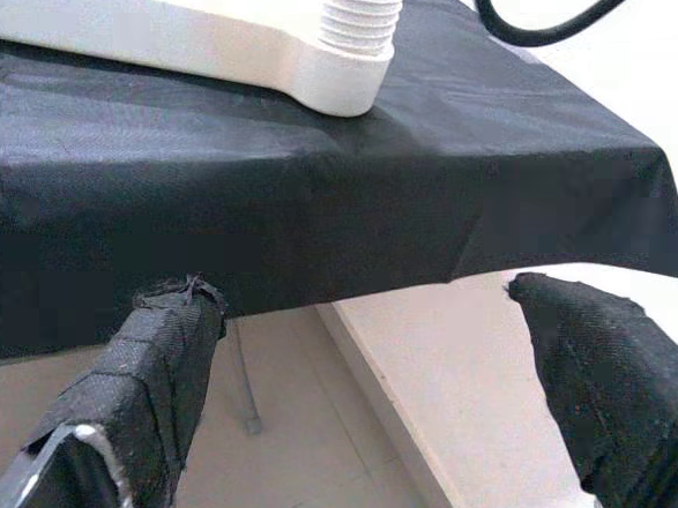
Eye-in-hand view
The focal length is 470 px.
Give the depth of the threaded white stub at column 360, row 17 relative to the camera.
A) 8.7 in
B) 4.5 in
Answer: A)
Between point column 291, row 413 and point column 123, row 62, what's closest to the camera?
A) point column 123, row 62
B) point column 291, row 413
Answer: A)
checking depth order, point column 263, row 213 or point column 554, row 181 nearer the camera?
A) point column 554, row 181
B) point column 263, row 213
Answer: B)
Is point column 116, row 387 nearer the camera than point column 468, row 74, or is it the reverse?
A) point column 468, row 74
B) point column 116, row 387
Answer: B)
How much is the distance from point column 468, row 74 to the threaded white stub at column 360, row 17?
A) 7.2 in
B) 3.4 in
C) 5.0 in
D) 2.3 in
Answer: A)
